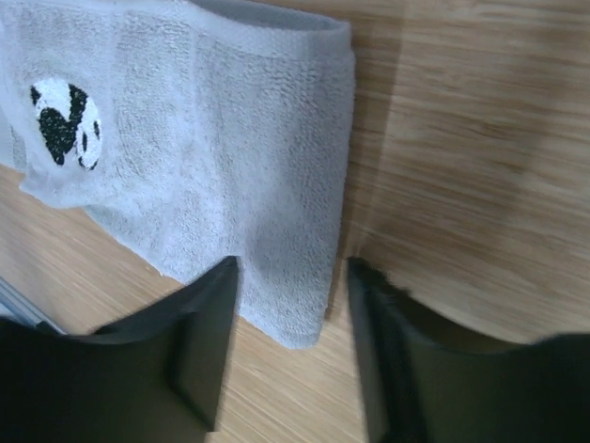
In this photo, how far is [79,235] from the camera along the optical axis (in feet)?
0.992

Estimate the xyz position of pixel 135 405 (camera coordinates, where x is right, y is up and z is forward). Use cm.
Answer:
(-2.7, -3.1, 6.1)

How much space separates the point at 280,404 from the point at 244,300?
0.340 feet

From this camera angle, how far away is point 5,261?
47.6 centimetres

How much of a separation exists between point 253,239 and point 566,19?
11.9 cm

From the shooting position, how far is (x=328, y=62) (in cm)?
10.7

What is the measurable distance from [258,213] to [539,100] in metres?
0.097

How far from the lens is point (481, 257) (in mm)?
120

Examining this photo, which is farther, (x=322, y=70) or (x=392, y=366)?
(x=322, y=70)

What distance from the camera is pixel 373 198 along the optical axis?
0.134m

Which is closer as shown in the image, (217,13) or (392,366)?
(392,366)

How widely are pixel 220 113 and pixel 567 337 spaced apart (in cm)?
12.3

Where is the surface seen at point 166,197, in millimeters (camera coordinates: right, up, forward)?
(-62, 12, 179)

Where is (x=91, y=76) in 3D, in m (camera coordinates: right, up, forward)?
(-0.096, 0.069, 0.174)

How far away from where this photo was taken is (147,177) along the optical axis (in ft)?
0.588

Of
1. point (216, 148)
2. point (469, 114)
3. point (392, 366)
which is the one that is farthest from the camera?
point (216, 148)

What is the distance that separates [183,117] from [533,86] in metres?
0.120

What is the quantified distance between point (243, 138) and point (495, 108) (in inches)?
3.14

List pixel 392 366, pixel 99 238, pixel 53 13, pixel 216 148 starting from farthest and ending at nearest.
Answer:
pixel 99 238, pixel 53 13, pixel 216 148, pixel 392 366

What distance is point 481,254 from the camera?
12.0cm

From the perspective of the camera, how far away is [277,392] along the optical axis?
231 millimetres

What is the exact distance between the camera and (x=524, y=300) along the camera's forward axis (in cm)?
11.8

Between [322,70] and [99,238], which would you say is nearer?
[322,70]
